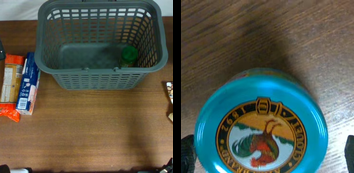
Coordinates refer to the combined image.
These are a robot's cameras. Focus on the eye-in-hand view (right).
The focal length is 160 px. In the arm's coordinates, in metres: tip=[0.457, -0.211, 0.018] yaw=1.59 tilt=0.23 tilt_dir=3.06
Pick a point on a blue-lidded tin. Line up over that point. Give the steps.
Blue-lidded tin: at (261, 122)
Going straight down, the gripper lands at: (271, 143)
Offset right in the picture ≈ -0.006 m
Offset up in the picture ≈ 0.017 m
Picture right, in the arm's axes = (cos(yaw), sin(yaw)) = (cos(1.59), sin(1.59)) = (-0.019, 1.000)
Picture up, in the arm's axes = (-sin(yaw), cos(yaw)) = (-1.000, -0.019)
Move = offset right × picture right + offset up × picture up = -0.006 × (-0.019, 1.000) + 0.017 × (-1.000, -0.019) = (-0.017, -0.006) m
Goal = tip + move = (0.457, -0.211) + (-0.017, -0.006) = (0.440, -0.217) m
Length of the move = √((-0.017)² + (-0.006)²) = 0.018 m
Lined up already (within 0.02 m)? 0.018 < 0.02, so yes
